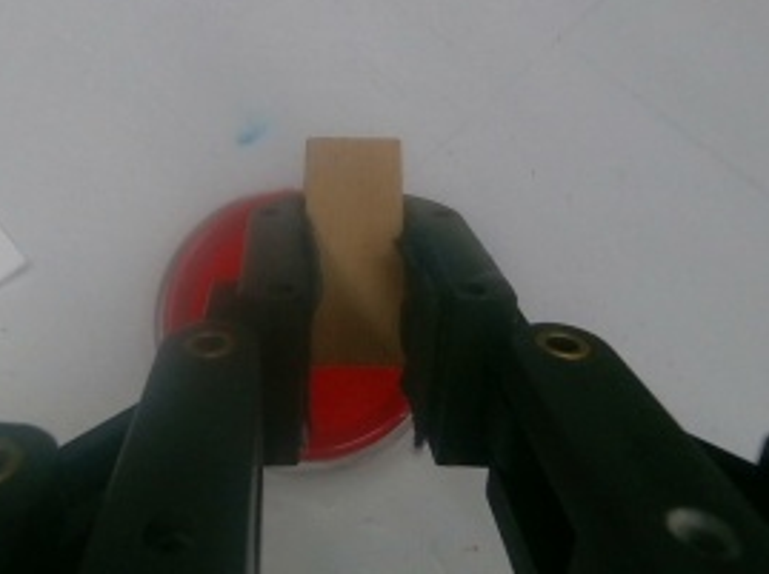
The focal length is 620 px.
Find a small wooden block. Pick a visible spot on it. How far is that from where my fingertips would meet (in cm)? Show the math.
Where the fingertips would meet: pixel (348, 267), depth ~ 11.2 cm
Small wooden block: pixel (364, 321), depth ~ 9.4 cm
Ahead = object depth - fingertip depth = 9.4 - 11.2 = -1.8 cm
Right of the fingertips ~ 0.1 cm
Down from the fingertips ~ 0.7 cm
Straight-line distance = sqrt(ahead**2 + right**2 + down**2) = sqrt((-1.8)**2 + 0.1**2 + 0.7**2) = 1.9 cm
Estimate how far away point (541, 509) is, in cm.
6.3
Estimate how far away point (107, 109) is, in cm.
20.7
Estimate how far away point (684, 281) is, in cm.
19.9
